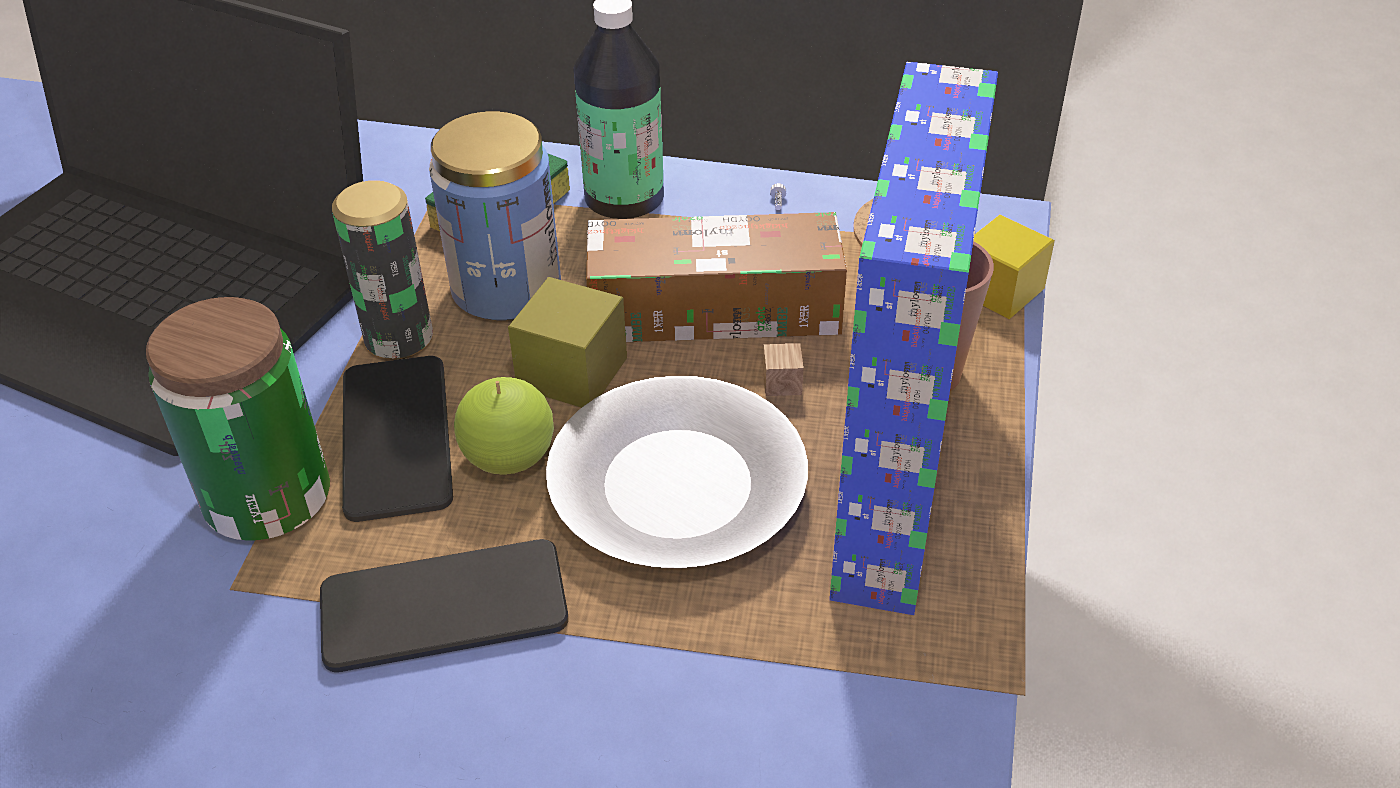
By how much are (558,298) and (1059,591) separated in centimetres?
107.4

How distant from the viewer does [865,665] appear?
842 millimetres

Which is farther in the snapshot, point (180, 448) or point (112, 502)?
point (112, 502)

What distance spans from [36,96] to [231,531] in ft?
2.159

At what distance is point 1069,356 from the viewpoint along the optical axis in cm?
217.3

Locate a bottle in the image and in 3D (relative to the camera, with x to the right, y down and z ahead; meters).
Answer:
[619,117], at (-0.065, -0.223, 1.104)

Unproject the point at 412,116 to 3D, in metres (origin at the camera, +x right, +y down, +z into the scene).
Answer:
(-0.332, -0.321, 1.582)

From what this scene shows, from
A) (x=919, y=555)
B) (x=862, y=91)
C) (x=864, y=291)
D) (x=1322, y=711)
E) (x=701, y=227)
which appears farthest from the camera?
(x=1322, y=711)

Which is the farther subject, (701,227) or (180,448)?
(701,227)

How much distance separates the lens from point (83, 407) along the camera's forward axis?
99.9 centimetres

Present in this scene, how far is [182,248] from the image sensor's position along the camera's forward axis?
3.715 ft

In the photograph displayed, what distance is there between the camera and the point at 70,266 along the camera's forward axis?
1118mm

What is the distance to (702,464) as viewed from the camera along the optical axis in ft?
3.150

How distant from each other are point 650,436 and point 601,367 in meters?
0.065

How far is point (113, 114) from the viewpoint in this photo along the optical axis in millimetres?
1146

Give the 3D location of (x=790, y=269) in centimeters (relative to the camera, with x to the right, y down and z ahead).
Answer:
(6.7, -9.3, 101.9)

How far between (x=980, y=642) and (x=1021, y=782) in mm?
864

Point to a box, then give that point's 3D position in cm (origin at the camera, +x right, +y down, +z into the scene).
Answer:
(908, 331), at (10.8, -3.2, 71.0)

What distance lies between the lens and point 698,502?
0.935m
